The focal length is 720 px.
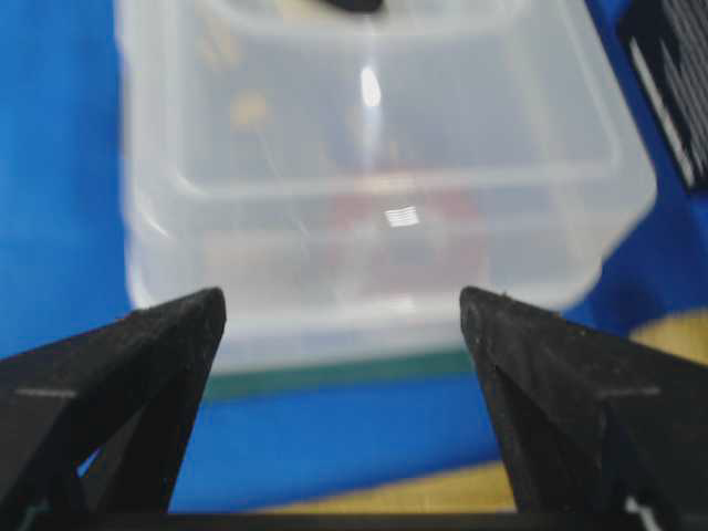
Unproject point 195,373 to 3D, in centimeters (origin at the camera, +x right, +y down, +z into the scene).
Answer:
(-2.9, 1.8, 13.6)

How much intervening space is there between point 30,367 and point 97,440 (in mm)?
16

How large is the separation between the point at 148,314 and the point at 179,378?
0.043 feet

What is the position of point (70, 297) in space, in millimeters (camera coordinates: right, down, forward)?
(-138, 10, 356)

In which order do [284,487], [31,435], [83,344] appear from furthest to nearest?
[284,487]
[83,344]
[31,435]

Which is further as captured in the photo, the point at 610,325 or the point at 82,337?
the point at 610,325

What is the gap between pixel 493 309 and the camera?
0.135 meters

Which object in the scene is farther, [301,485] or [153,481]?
[301,485]

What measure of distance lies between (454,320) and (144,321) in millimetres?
196

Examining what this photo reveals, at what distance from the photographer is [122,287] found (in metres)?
0.361

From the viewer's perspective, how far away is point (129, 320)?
0.417 ft

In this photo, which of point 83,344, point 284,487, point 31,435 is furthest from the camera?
point 284,487

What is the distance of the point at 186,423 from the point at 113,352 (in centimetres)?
2.9

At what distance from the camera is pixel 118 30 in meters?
0.437

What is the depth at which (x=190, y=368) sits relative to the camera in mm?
134

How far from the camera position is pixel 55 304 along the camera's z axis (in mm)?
353

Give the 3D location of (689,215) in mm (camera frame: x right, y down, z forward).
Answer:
(194, -35, 409)

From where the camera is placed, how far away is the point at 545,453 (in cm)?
12.2

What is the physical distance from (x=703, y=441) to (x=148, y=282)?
0.813 feet

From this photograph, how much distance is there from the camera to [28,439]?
0.080 metres

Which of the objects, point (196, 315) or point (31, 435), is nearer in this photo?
point (31, 435)

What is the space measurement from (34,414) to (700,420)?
0.077 meters

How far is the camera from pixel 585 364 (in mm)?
100
